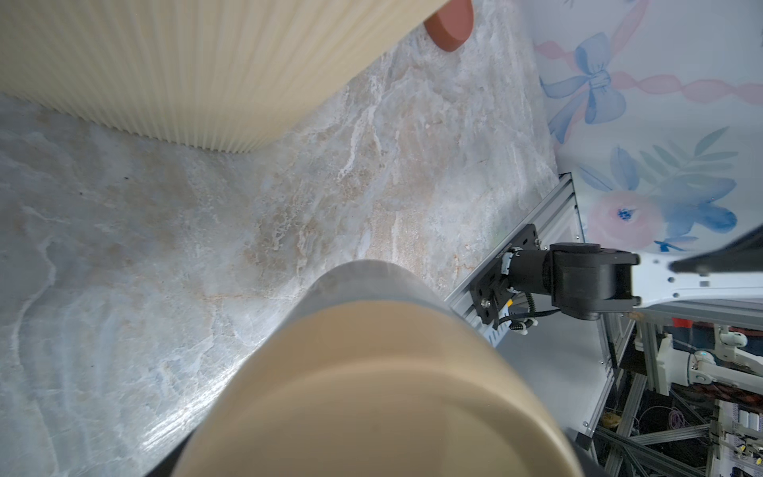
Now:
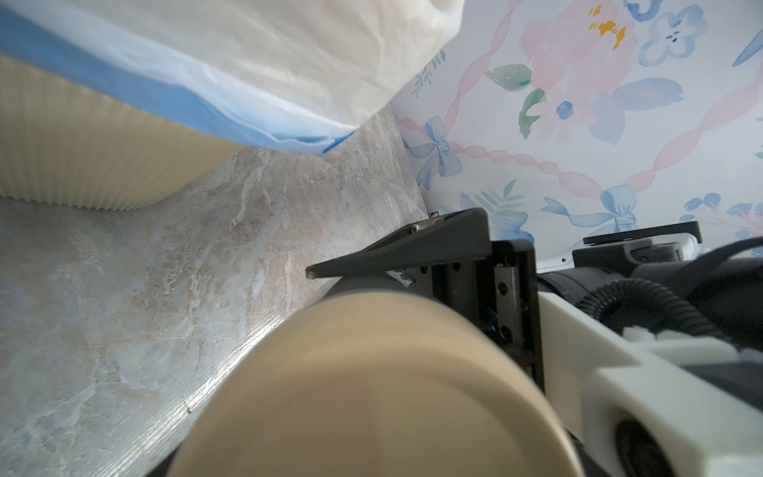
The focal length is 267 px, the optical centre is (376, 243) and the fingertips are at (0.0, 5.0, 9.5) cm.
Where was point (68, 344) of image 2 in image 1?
[189, 293]
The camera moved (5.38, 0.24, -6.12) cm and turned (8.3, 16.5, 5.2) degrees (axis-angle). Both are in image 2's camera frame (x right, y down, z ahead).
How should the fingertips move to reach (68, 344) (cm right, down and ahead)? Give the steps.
In image 1: (189, 293)
Lens distortion: small, but non-square pixels can throw off triangulation
Depth by eye ≈ 20.6 cm
Right of the camera ≈ -23.9 cm
Down from the camera ≈ 7.3 cm
From the fingertips = (right, down, depth) - fingertips = (-23.9, 7.3, 20.6) - (0.0, 5.0, 9.5) = (-23.9, 2.3, 11.1) cm
Would closing now pinch that exact spot? no
